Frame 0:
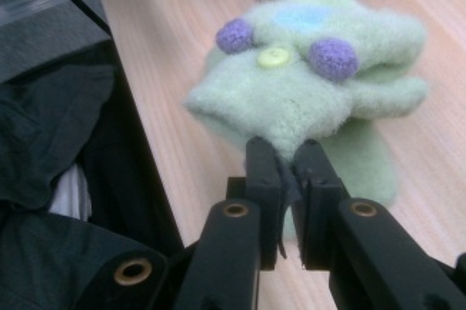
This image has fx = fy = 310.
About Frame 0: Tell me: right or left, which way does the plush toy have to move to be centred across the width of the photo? left
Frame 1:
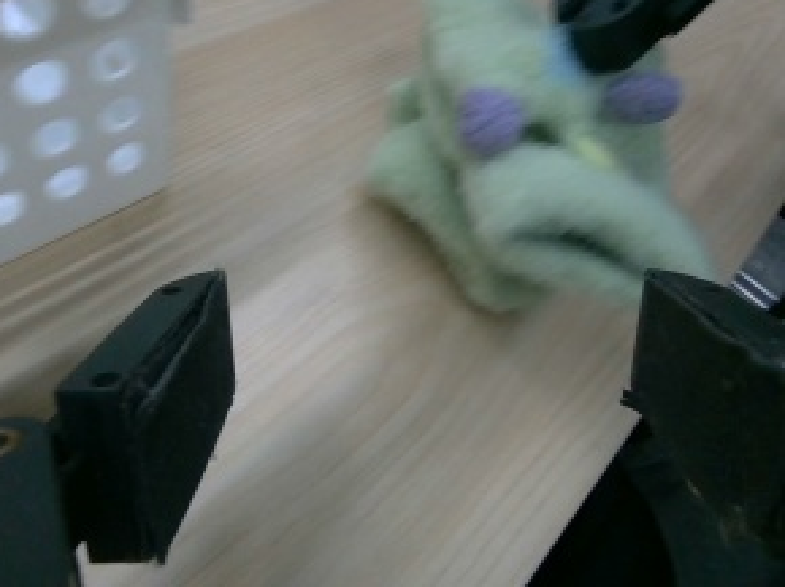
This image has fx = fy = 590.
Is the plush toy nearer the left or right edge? right
